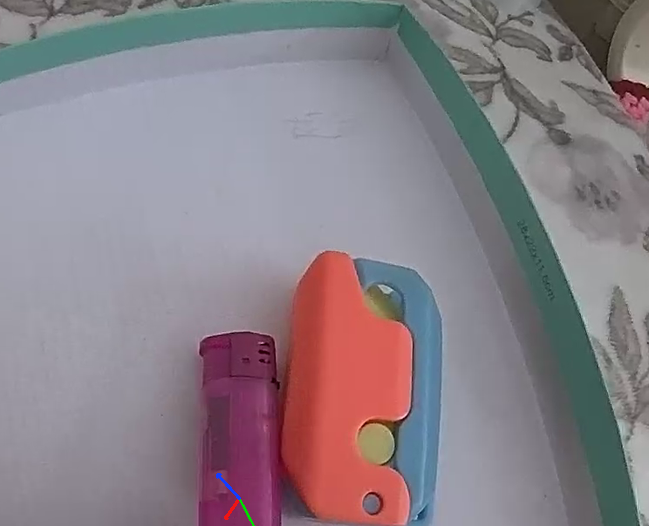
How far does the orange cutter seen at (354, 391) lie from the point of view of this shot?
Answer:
12.7 centimeters
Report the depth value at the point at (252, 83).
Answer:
20.1 centimeters
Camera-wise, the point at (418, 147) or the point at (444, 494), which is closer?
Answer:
the point at (444, 494)
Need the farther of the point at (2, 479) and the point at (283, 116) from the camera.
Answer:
the point at (283, 116)
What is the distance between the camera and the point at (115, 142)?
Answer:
17.8 centimeters
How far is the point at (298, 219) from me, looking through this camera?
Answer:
17.5 centimeters
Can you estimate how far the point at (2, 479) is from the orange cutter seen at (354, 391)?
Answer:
9.9 centimeters
